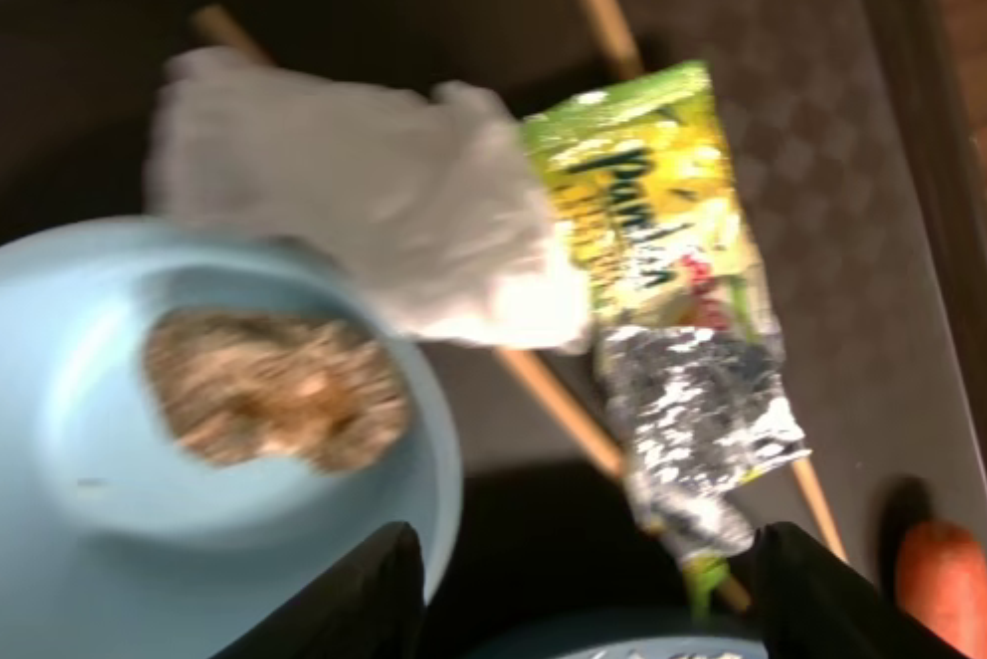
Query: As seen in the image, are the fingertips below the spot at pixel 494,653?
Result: No
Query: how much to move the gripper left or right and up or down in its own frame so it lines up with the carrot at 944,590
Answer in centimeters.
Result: 12.0 cm right and 10.3 cm down
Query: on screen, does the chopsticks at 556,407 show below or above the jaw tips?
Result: Above
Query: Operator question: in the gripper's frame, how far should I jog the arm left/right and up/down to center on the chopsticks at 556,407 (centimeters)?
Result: 1.0 cm left and 3.7 cm down
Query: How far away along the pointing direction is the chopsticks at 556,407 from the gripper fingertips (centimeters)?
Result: About 9.7 cm
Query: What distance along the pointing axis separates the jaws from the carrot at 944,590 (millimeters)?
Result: About 85 mm
